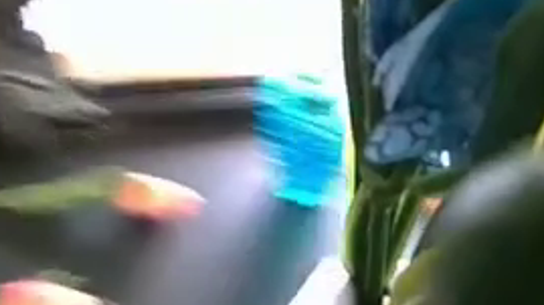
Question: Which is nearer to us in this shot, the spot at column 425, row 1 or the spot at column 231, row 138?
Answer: The spot at column 425, row 1.

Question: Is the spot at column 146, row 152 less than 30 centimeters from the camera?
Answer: Nope.

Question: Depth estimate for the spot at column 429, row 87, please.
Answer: ~8.6 centimeters.

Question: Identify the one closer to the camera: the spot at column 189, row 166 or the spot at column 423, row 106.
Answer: The spot at column 423, row 106.

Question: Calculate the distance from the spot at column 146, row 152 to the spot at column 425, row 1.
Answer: ~56.8 centimeters.

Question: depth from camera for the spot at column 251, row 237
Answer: ~54.4 centimeters.

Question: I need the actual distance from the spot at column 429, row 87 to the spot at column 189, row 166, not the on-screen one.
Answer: ~55.0 centimeters.

